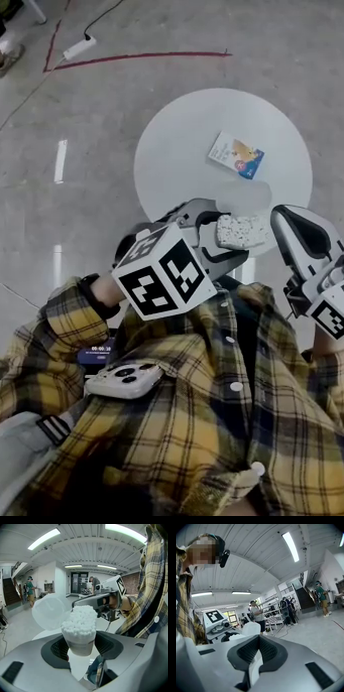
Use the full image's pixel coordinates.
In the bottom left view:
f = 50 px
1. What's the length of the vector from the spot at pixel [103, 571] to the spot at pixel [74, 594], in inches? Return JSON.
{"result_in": 147.5}
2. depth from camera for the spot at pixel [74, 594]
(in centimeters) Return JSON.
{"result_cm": 531.0}
